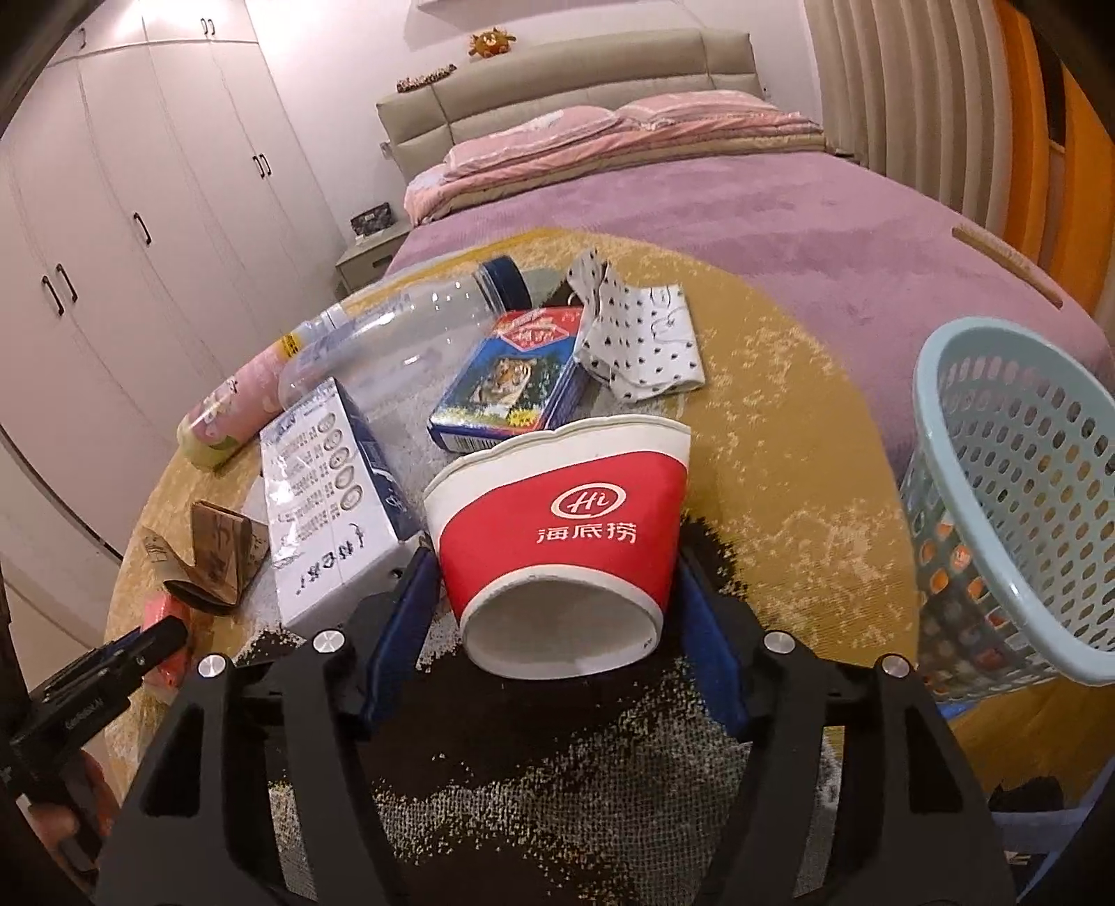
**Question:** What's the z-distance of the red-and-white paper cup at [555, 530] from the camera?
[A] 1 in
[B] 9 in
[C] 2 in
[D] 4 in
**Answer:** [D] 4 in

**Question:** What's the z-distance of the purple cover at [861, 256] from the camera?
[A] 23 in
[B] 11 in
**Answer:** [A] 23 in

**Question:** 5.5 in of clearance, enough for the red-and-white paper cup at [555, 530]?
[A] No
[B] Yes
**Answer:** [B] Yes

